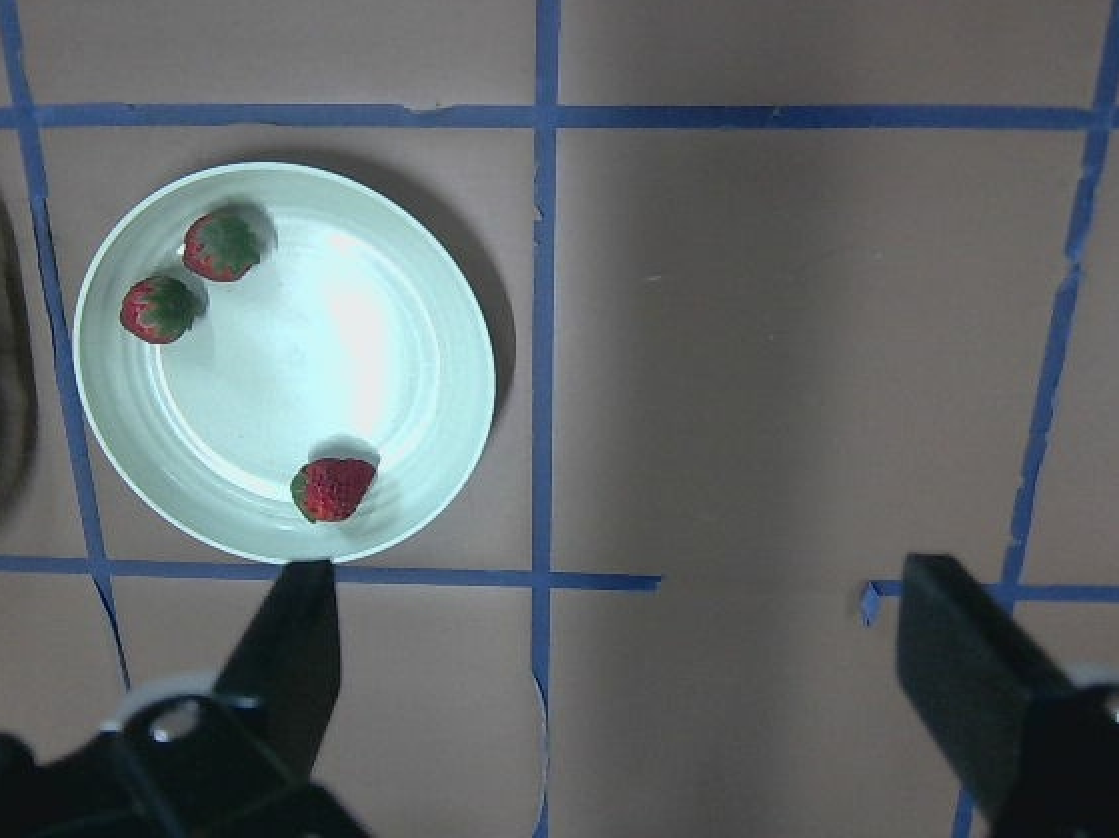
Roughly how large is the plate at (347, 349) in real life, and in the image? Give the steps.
Real span ≈ 19.5 cm
Edges: (75, 362), (493, 362)
Span in pixels = 493 − 75 = 418 px
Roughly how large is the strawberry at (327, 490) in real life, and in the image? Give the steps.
Real span ≈ 3.4 cm
Edges: (291, 490), (365, 490)
Span in pixels = 365 − 291 = 74 px
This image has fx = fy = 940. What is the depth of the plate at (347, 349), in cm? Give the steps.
Depth = focal length × real span / span in pixels = 940 × 19.5 / 418 = 43.9 cm
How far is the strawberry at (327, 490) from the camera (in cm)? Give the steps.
Depth = focal length × real span / span in pixels = 940 × 3.4 / 74 = 43.2 cm
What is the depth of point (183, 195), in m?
0.411
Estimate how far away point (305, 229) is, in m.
0.426
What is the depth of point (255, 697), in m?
0.109
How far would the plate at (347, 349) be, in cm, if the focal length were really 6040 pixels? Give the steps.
Depth = focal length × real span / span in pixels = 6040 × 19.5 / 418 = 281.8 cm
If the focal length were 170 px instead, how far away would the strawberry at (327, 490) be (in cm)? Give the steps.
Depth = focal length × real span / span in pixels = 170 × 3.4 / 74 = 7.8 cm
